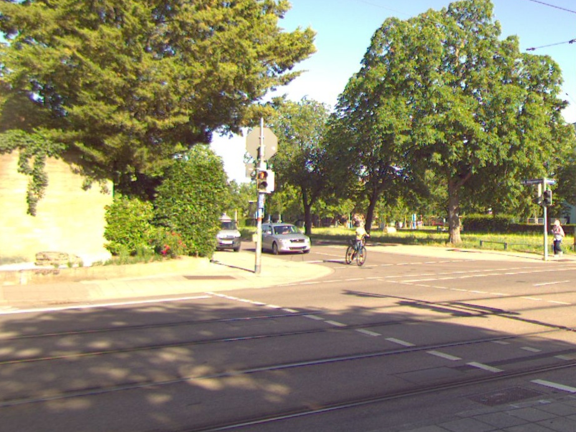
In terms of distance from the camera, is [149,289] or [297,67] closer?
[149,289]

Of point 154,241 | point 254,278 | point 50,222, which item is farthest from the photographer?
point 154,241

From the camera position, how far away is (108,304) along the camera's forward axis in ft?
35.7

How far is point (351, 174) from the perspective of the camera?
131ft

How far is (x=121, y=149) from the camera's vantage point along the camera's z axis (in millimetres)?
17389

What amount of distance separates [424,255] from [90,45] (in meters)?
15.2

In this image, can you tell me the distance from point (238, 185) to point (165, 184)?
5368 cm

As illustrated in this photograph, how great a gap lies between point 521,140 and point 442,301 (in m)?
19.8

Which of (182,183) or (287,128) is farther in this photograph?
(287,128)

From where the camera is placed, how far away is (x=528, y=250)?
2660cm

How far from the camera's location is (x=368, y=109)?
1345 inches

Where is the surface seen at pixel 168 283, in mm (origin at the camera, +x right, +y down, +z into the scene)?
(-2598, 1452, 14508)

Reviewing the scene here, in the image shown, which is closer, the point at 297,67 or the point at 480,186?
the point at 297,67

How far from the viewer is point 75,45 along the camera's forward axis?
15.8 meters

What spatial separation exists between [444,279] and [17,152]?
442 inches

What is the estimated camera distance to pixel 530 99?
3082 cm

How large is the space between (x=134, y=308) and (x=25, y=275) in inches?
217

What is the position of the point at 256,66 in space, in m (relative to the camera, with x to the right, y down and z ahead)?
(-0.77, -3.77, 16.40)

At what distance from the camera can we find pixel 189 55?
1637cm

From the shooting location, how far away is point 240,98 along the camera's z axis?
19.0 meters

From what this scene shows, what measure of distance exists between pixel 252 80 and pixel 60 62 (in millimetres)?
4540

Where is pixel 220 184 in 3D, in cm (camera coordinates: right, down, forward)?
(-199, -96, 1963)

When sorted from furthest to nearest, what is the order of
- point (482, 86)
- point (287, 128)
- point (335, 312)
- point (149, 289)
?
1. point (287, 128)
2. point (482, 86)
3. point (149, 289)
4. point (335, 312)
